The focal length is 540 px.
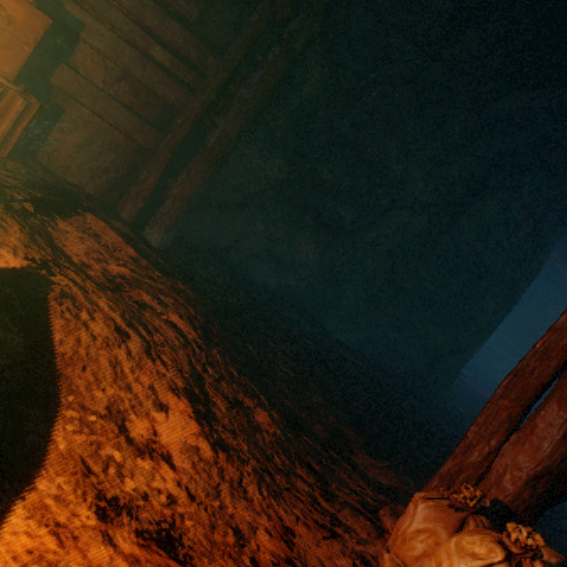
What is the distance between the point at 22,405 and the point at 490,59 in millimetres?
6565

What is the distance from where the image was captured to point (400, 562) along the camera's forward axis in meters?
2.83

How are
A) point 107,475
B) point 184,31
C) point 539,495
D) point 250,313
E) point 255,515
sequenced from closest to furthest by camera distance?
point 107,475 < point 255,515 < point 539,495 < point 184,31 < point 250,313

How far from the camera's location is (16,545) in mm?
1670

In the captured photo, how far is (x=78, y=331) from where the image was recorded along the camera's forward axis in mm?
2734

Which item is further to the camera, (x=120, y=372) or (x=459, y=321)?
(x=459, y=321)

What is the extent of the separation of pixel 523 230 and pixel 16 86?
730 cm

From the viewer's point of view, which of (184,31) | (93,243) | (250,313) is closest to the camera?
(93,243)

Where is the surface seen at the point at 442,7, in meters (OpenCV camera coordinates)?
(1.85, -3.23, 6.13)

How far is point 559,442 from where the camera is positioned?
2.95 metres

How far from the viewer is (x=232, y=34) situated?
600cm

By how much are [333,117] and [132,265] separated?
12.0 ft

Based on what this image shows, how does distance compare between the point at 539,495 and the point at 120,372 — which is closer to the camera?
the point at 120,372

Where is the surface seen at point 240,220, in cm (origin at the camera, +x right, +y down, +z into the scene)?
(-59, -88, 724)

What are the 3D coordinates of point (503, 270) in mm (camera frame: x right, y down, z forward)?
(3498, -233, 8676)

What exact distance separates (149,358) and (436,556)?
1742 mm

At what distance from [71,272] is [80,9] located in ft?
10.5

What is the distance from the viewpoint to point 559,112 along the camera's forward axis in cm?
739

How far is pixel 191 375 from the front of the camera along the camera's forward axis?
3.36m

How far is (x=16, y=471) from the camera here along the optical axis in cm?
196

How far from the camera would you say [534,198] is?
8.23 m

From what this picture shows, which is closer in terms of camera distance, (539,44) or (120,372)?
(120,372)

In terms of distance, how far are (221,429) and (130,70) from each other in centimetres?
398
